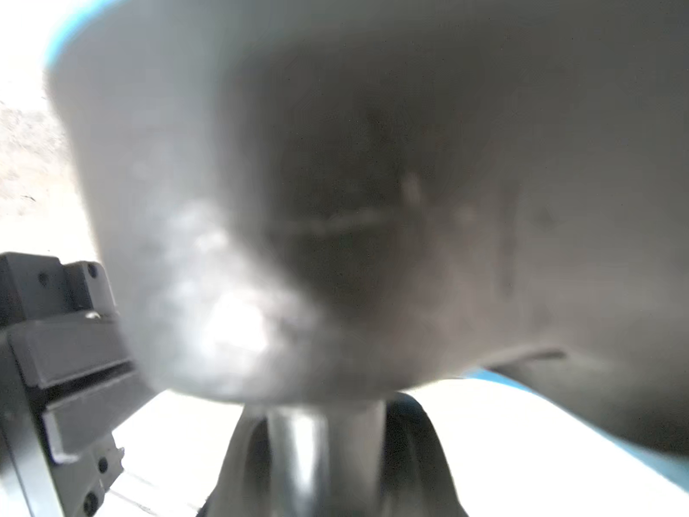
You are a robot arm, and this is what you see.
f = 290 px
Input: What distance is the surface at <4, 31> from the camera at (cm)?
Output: 23.5 cm.
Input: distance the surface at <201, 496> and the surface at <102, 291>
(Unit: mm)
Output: 280 mm.
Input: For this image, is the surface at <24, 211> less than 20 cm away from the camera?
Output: No.
